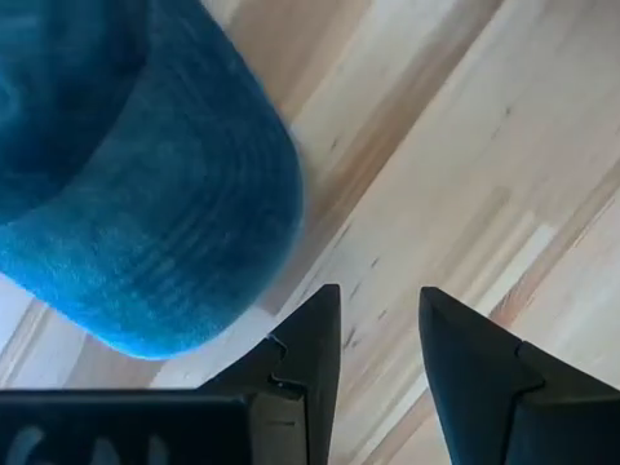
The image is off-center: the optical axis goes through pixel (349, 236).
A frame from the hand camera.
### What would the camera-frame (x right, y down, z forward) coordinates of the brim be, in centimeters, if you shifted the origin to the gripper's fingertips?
[-7.9, -1.4, 3.4]

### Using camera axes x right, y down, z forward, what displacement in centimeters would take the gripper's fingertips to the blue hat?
[-8.6, -3.5, 2.7]

